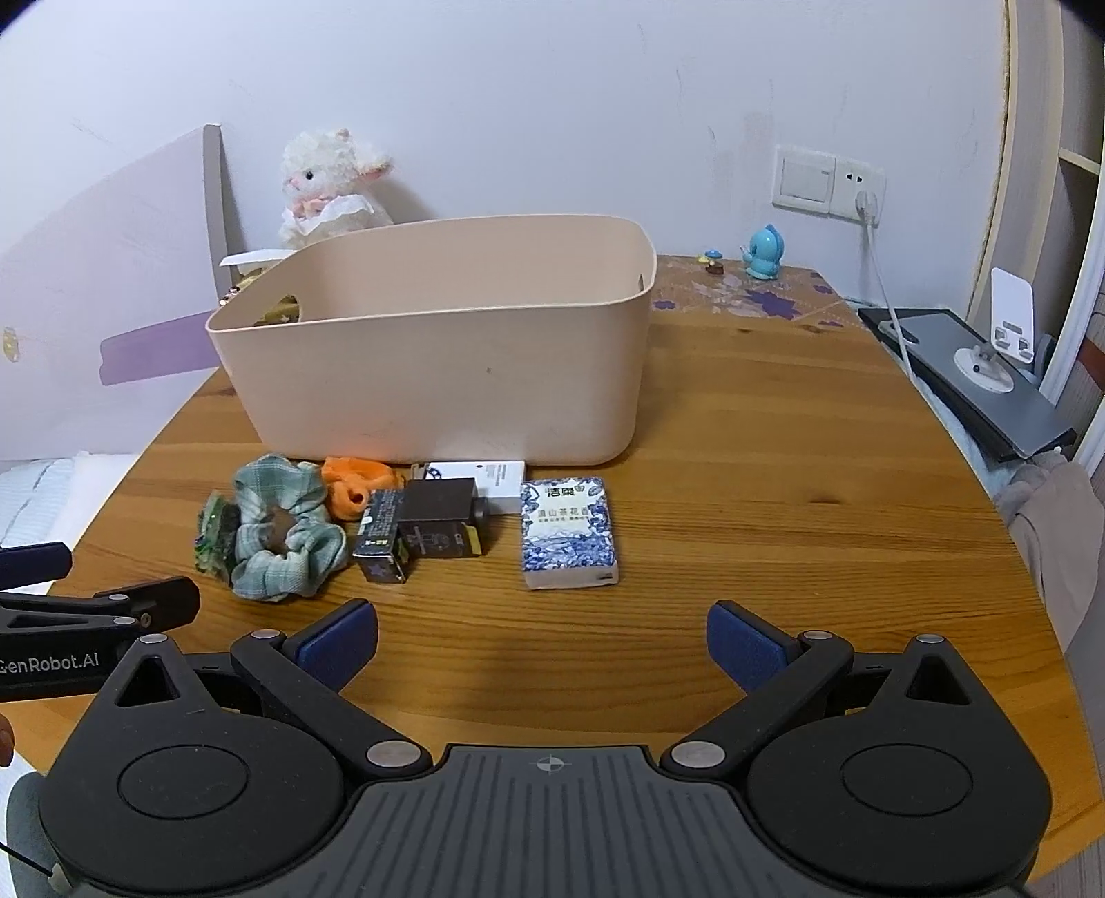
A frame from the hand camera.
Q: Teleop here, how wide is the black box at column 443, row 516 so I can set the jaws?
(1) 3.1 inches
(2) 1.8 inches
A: 2
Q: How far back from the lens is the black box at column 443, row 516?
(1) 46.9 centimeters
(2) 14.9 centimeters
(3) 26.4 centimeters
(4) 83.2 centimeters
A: 3
